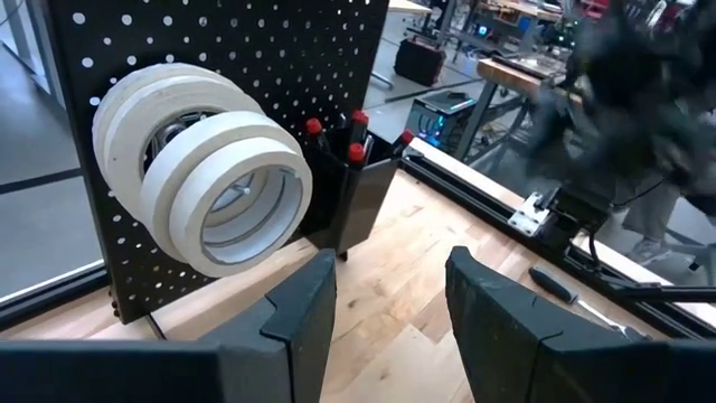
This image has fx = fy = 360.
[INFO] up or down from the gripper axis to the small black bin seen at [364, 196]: down
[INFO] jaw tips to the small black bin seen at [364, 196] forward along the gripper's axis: 28.4cm
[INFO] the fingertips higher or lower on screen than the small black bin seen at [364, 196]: lower
